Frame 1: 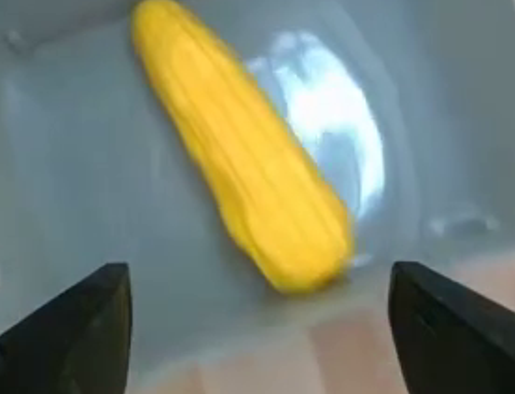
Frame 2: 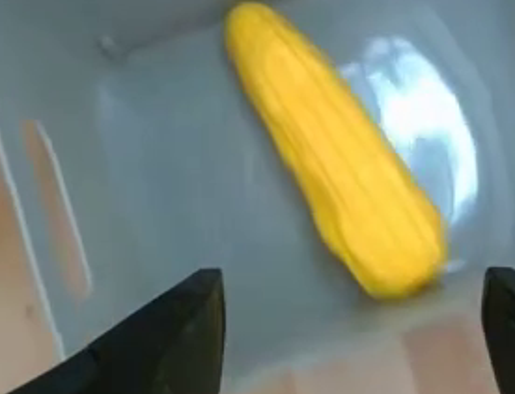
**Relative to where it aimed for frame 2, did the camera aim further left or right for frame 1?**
Right

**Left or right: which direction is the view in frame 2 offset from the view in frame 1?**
Left

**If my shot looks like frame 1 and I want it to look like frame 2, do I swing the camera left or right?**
Left

